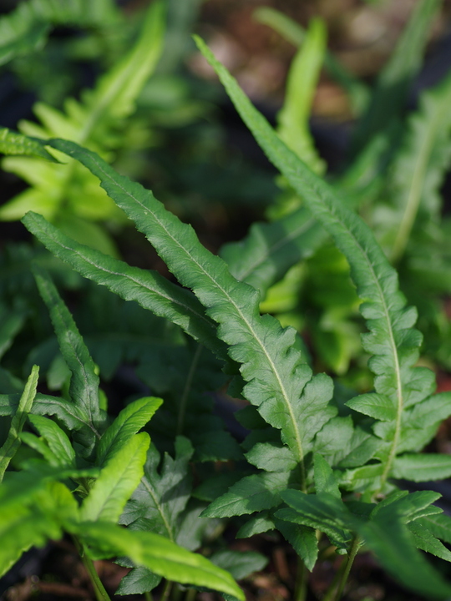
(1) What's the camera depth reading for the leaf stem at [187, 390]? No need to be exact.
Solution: 0.33 m from the camera.
